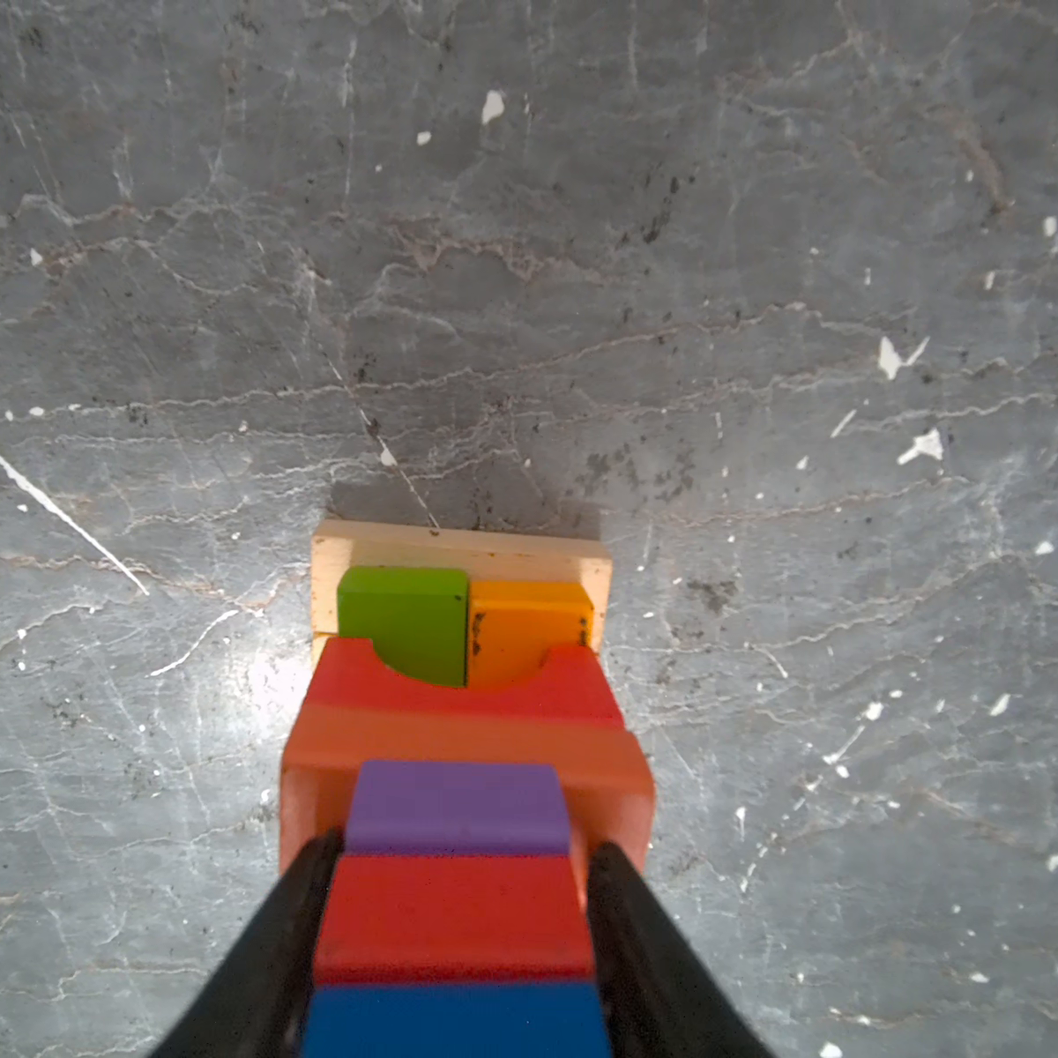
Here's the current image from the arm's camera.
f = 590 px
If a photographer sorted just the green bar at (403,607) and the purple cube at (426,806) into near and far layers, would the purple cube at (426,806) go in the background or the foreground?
the foreground

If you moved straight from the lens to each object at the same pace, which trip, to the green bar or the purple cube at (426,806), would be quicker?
the purple cube

